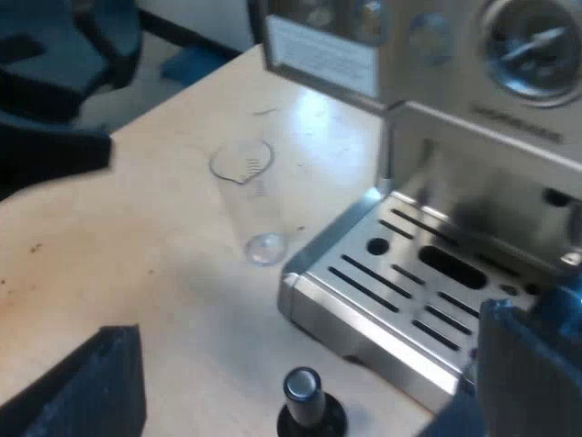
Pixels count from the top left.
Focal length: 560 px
Q1. If I'm looking through this camera, how far away is the espresso machine at [439, 274]? Report lengths in mm. Leave out the unit.
A1. 418

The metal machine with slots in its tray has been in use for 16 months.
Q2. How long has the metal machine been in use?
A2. 16 months

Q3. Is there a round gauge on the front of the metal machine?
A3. Yes, there is a round gauge on its front.

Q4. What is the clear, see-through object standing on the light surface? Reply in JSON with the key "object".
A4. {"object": "glass"}

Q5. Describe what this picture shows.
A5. A stainless steel espresso machine stands on a light wooden surface, with a clear glass and a small metal-and-black object next to it and dark gripper parts around the edges.

